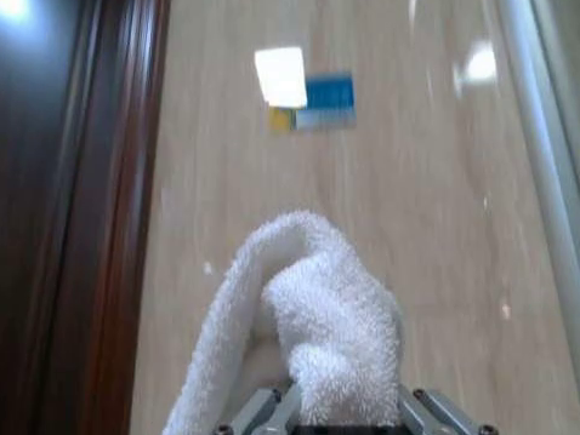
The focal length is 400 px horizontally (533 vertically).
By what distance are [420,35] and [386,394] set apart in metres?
0.56

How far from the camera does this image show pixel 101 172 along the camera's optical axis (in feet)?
2.30

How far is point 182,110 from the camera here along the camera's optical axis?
61.1 cm

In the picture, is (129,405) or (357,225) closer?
(129,405)

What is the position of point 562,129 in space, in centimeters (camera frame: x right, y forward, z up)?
(36.8, 50.3, 9.0)

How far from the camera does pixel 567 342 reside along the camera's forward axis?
0.44 metres

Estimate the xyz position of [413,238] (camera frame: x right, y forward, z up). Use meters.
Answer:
(0.163, 0.504, -0.021)

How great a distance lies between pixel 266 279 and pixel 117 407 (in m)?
0.35

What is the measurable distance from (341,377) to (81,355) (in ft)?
1.86

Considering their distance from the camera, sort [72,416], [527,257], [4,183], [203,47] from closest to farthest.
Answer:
1. [527,257]
2. [72,416]
3. [203,47]
4. [4,183]

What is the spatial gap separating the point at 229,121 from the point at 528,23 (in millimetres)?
462

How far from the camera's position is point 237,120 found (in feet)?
1.95

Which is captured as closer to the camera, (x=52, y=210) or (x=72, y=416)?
(x=72, y=416)

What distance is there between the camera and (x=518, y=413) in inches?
16.42

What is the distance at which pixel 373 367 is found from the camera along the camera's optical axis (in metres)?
0.15

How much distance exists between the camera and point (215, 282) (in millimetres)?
512

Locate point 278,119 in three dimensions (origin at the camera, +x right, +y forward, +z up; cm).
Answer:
(-1.5, 58.9, 10.8)

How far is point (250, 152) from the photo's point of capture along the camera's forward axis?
574 mm

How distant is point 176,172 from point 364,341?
464 millimetres

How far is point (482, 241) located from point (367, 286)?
1.260 ft

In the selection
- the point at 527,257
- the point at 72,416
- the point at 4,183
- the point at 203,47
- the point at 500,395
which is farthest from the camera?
the point at 4,183

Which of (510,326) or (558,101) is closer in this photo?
(510,326)

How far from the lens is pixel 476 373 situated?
437mm
